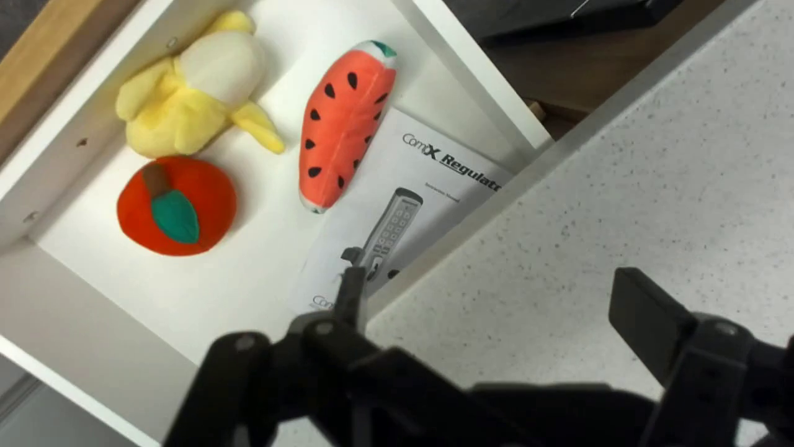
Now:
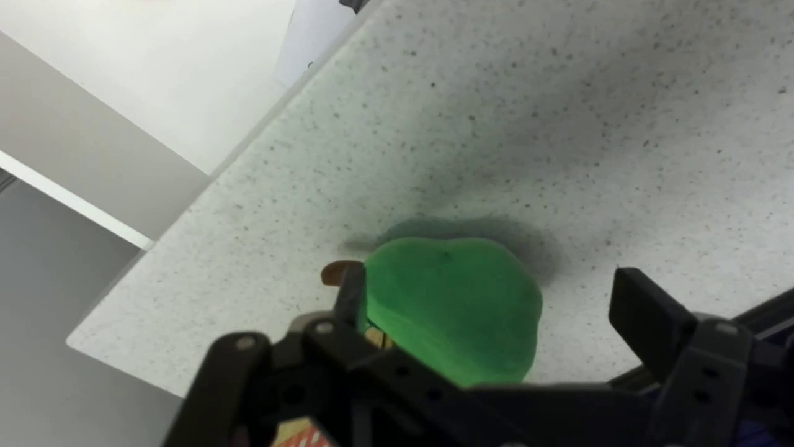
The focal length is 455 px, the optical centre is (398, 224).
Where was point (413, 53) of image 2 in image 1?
[401, 338]
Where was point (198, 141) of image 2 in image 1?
hidden
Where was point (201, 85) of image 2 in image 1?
[227, 312]
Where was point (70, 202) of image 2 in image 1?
[110, 420]
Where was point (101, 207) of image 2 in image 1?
[135, 423]
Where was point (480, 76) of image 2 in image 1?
[444, 351]
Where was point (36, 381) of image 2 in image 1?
out of view
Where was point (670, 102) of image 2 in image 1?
[567, 365]
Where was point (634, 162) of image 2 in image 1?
hidden
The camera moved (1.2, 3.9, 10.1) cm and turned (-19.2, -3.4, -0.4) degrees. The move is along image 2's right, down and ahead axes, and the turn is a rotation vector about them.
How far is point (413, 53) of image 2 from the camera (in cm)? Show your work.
Match in image 1: (401, 338)
Lens distortion: small
With the camera's turn undone = (401, 338) rotated by (19.2, 3.4, 0.4) degrees = (428, 183)
Disparity in y = 183 - 53 = 130 px
Pixels from centre = 183 - 224 = -41 px
Depth = (focal length · move down - pixels from centre · move ahead) / disparity = (455 · 3.9 - (-41) · 10.1) / 130 = (1774.5 - (-414.1)) / 130 = 2188.6 / 130 = 16.8 cm
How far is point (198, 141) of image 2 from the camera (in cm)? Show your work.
Match in image 1: hidden, so can't triangulate
Estimated depth ≈ 37.3 cm
